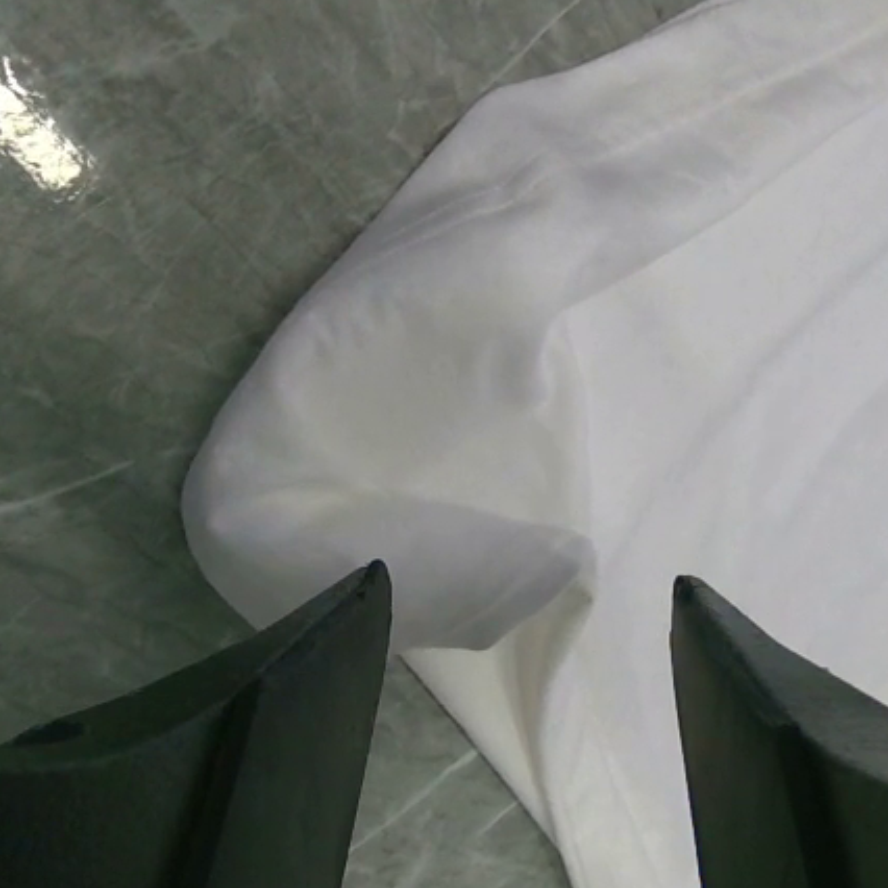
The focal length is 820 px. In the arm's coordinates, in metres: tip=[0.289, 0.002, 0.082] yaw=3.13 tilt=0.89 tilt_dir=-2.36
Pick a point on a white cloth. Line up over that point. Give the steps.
White cloth: pixel (795, 305)
Going straight down, the gripper lands at: (372, 510)
Gap right in the image ≈ 0.170 m
Gap up in the image ≈ 0.041 m
Image right, in the arm's axes = (cos(yaw), sin(yaw)) = (cos(3.13), sin(3.13)) = (-1.000, 0.012)
Image up, in the arm's axes = (-sin(yaw), cos(yaw)) = (-0.012, -1.000)
Move = gap right × image right + gap up × image up = 0.170 × (-1.000, 0.012) + 0.041 × (-0.012, -1.000) = (-0.170, -0.039) m
New position = tip + move = (0.289, 0.002) + (-0.170, -0.039) = (0.119, -0.037) m
Length of the move = √((-0.170)² + (-0.039)²) = 0.174 m
Lined up before the move (within 0.02 m)? 0.174 ≥ 0.02, so no
